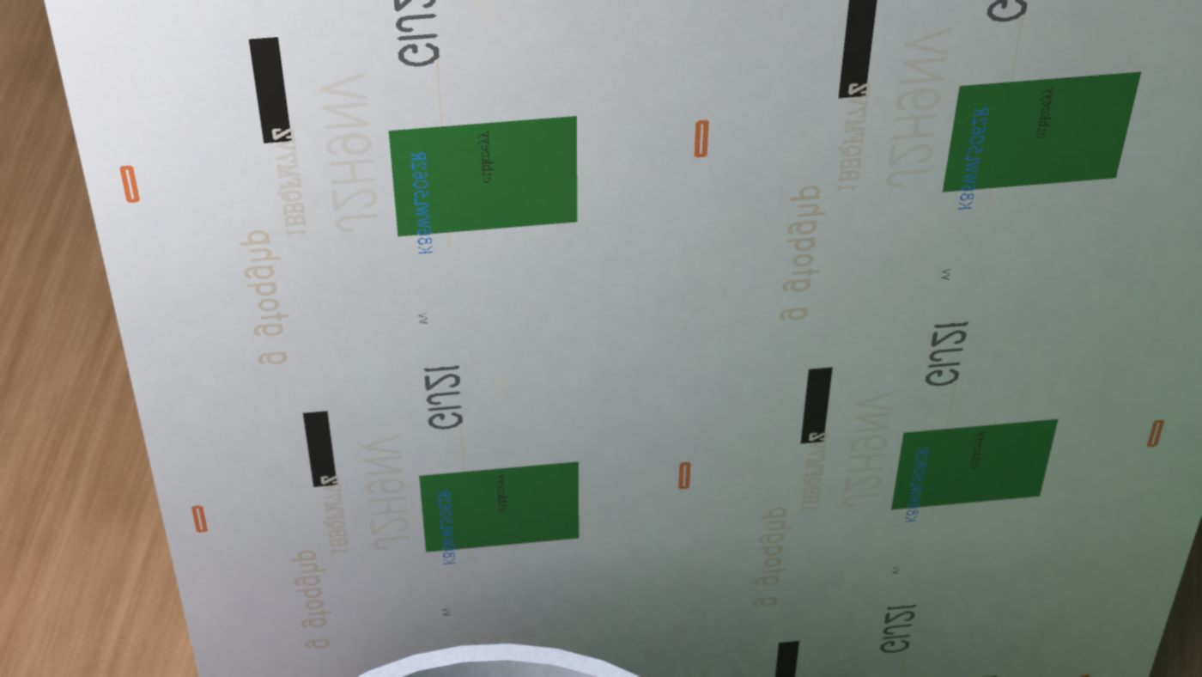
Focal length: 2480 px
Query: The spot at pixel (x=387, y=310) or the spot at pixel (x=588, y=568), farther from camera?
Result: the spot at pixel (x=588, y=568)
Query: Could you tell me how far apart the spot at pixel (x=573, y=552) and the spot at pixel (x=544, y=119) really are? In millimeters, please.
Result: 103 millimeters
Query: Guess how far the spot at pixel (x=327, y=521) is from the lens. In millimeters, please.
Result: 401 millimeters
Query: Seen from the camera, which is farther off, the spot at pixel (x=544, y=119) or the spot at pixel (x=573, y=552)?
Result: the spot at pixel (x=573, y=552)
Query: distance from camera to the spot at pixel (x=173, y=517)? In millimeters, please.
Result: 395 millimeters
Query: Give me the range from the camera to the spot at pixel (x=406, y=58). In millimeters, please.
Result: 324 millimeters
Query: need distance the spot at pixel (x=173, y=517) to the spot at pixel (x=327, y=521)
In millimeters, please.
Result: 25 millimeters
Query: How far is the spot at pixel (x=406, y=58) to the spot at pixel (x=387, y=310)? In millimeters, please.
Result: 51 millimeters
